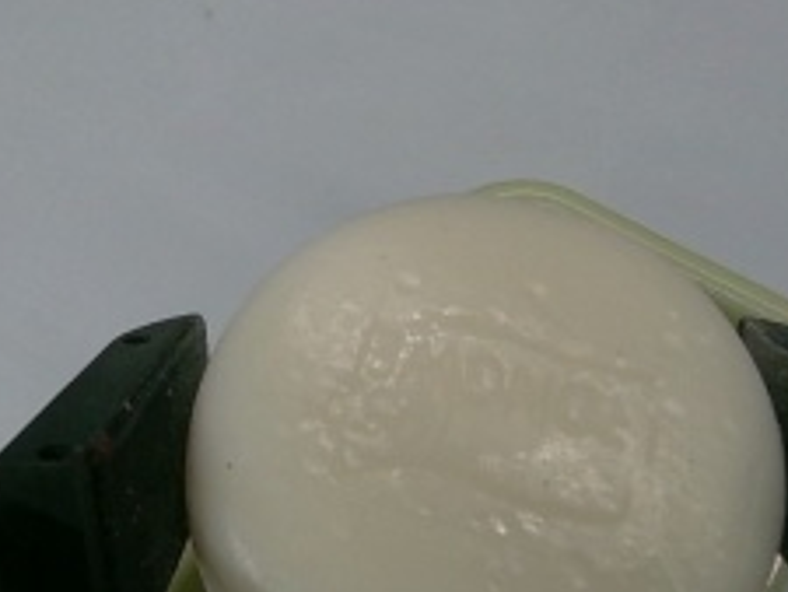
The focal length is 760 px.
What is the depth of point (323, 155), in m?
0.205
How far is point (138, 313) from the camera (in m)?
0.185
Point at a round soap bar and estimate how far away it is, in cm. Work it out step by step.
Pixel: (485, 453)
Endpoints: (190, 478), (782, 478)
Size in the image = 782 - 190 = 592 px
True size: about 6.5 cm
Depth = focal length * true size / size in the image = 760 * 6.5 / 592 = 8.3 cm
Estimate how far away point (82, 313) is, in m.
0.186
